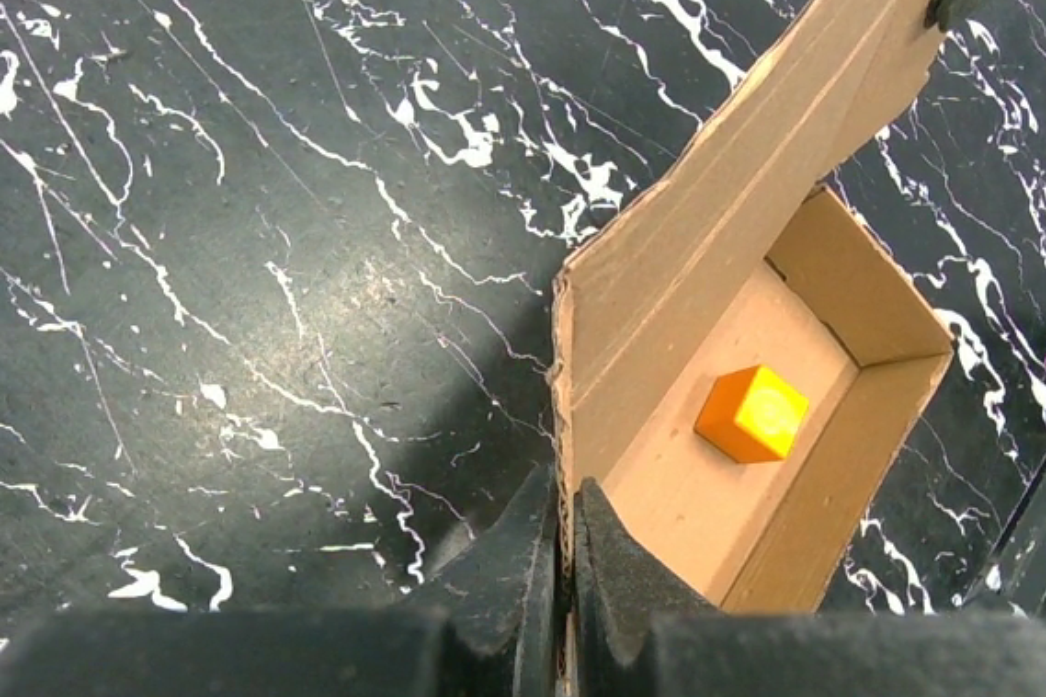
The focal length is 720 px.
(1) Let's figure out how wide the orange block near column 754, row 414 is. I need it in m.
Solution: 0.04 m
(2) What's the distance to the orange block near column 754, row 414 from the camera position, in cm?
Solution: 28 cm
